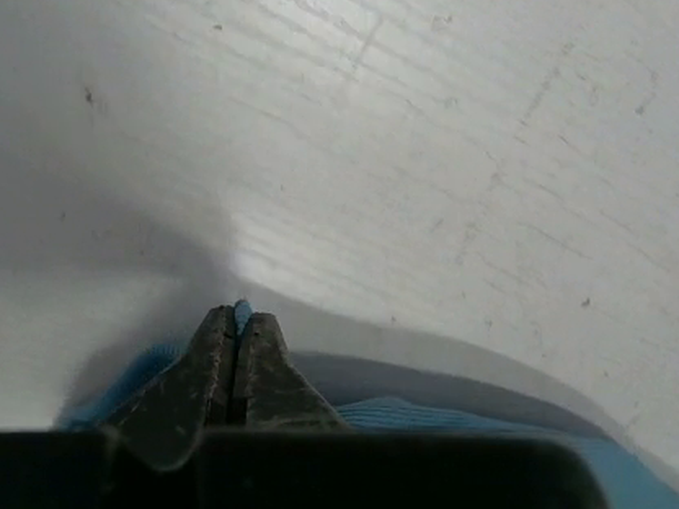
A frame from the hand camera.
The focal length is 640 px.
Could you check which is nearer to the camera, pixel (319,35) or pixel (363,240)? pixel (319,35)
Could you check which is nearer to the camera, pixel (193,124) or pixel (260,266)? pixel (193,124)
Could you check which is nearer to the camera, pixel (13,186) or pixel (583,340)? pixel (13,186)
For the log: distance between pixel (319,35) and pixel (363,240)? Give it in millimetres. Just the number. 55
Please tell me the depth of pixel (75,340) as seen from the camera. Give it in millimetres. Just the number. 158
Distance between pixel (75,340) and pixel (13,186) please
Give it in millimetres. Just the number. 44
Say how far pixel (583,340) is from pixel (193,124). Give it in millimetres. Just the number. 150
